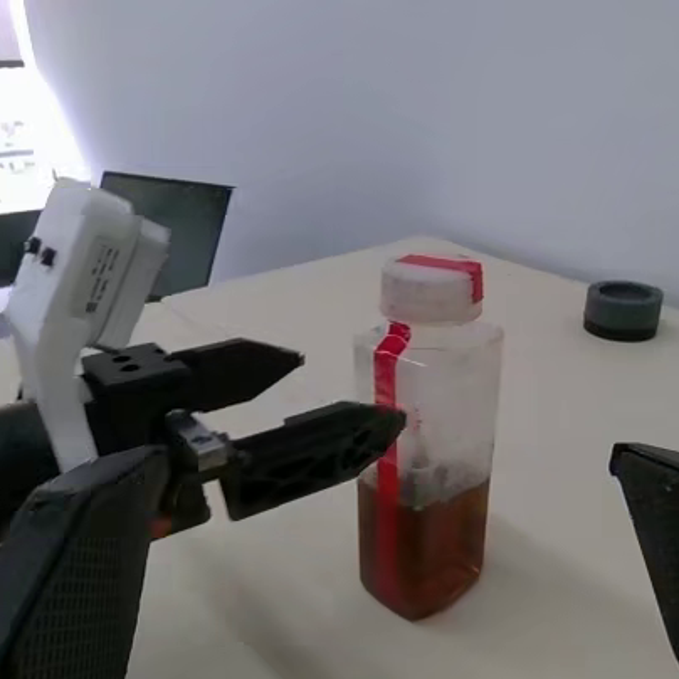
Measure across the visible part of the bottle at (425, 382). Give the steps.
Real size ≈ 16.1 cm
Edge pixels: (406, 617), (436, 255)
Apparent size = √((436 − 406)² + (617 − 255)²) = 363 px
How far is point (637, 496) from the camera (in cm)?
9.6
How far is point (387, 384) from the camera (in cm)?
25.9
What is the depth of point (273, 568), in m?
0.34
